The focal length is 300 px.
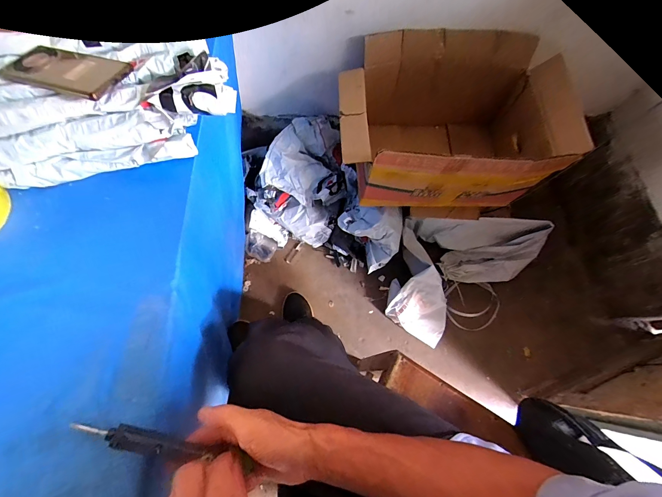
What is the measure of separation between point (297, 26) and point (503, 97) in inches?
23.42

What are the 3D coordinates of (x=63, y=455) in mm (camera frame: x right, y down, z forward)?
(-275, 213, 308)

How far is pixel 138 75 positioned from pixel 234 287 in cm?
55.4

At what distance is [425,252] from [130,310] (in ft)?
2.637

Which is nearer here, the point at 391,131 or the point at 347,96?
the point at 347,96

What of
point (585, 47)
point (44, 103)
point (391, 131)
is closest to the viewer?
point (44, 103)

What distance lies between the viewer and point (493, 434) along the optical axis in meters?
0.508

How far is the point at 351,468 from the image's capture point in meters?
0.301

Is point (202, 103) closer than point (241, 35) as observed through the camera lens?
Yes

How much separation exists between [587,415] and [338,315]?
2.136 feet

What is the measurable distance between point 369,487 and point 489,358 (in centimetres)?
91.8

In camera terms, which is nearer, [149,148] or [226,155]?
[149,148]

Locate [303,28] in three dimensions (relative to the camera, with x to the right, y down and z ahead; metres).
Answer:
(-0.064, -0.510, 0.694)

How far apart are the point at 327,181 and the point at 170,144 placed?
583mm

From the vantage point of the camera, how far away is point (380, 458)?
0.985ft

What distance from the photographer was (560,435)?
18.41 inches

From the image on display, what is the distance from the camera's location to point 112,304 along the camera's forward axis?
1.209 feet

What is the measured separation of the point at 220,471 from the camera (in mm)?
281

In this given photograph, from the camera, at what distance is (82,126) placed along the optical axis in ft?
1.284

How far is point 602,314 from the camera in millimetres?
963

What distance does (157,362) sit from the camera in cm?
34.3

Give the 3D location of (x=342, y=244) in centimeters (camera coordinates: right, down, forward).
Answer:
(3.9, -1.4, 102.1)

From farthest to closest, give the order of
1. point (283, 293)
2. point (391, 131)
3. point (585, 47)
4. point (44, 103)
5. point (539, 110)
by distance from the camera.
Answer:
point (283, 293), point (391, 131), point (539, 110), point (585, 47), point (44, 103)
